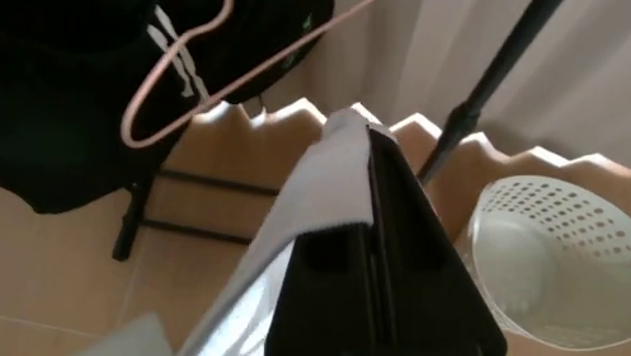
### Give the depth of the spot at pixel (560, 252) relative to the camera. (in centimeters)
119.6 cm

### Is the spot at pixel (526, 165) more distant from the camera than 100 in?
nope

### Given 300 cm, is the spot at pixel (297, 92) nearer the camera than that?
yep

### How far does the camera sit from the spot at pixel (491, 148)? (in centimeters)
136.4 cm

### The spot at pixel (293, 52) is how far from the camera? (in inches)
26.0 in

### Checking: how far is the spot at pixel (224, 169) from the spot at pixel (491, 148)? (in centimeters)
89.4 cm

